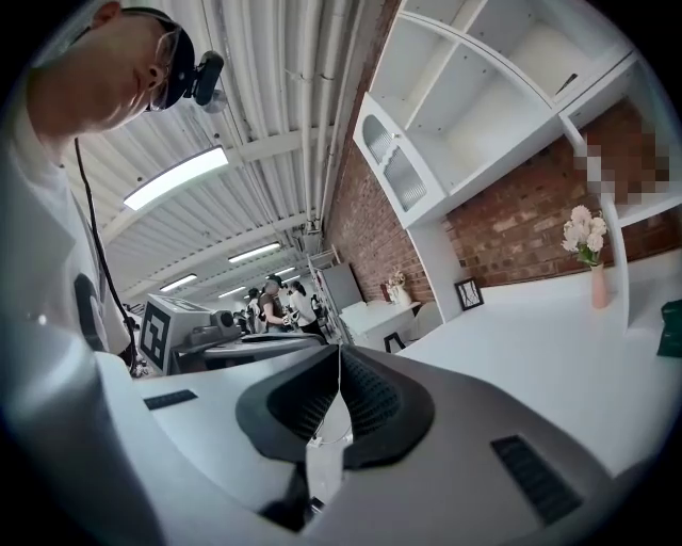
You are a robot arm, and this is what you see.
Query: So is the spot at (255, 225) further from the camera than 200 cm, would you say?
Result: Yes.
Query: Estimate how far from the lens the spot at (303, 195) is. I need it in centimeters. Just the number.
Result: 279.5
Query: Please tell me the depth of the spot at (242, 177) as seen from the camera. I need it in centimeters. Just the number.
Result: 179.6
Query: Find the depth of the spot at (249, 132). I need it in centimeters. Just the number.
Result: 128.6
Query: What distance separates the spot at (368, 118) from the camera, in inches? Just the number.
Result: 25.1
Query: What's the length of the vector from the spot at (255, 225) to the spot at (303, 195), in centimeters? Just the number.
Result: 120.7
